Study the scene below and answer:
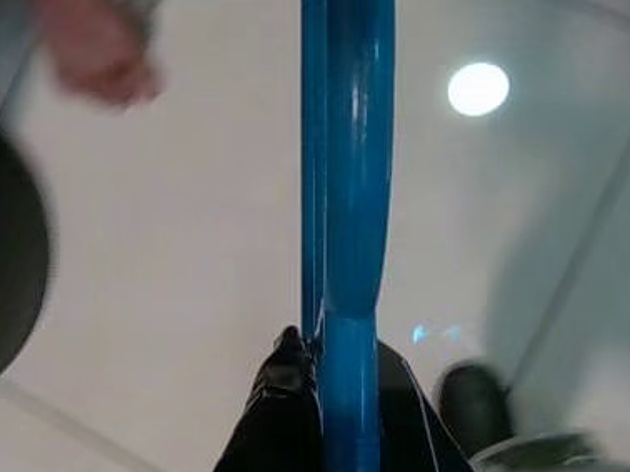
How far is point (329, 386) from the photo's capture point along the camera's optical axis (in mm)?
70

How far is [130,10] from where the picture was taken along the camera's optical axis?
65.7 cm

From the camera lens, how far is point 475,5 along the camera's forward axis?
23.91 inches

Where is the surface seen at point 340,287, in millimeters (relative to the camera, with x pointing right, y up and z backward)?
(3, -5, -67)

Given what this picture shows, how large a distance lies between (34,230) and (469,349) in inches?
16.83

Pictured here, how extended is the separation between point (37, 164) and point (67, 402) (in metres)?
0.240

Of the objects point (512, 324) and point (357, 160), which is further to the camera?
point (512, 324)

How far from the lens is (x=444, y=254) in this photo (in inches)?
23.43

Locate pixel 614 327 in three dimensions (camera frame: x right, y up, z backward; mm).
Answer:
(248, -76, -574)

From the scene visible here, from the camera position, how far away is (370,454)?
0.070 metres

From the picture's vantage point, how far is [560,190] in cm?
58.8

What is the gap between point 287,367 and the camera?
88mm

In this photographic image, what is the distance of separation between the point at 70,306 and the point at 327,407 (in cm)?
63.7

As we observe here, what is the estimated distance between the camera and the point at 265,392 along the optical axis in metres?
0.083

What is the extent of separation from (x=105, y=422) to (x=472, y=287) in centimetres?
36.2

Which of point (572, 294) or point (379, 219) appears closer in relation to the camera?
point (379, 219)

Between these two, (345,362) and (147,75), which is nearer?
(345,362)

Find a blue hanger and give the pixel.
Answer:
[344,100]
